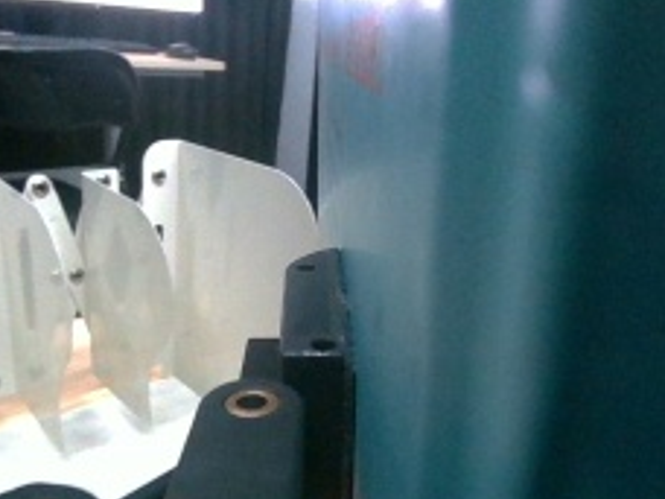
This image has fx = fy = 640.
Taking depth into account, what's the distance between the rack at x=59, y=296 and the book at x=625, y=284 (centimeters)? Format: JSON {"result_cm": 34.0}
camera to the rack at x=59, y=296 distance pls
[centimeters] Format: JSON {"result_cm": 33.6}
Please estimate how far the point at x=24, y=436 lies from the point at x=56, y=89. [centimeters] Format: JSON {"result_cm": 98.3}
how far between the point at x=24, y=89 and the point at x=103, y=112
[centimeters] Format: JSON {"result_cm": 14.9}
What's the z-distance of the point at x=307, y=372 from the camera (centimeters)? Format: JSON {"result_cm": 8.8}
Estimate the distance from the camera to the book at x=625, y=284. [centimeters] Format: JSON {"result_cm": 3.9}
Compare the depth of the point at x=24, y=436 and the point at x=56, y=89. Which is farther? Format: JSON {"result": "point at x=56, y=89"}
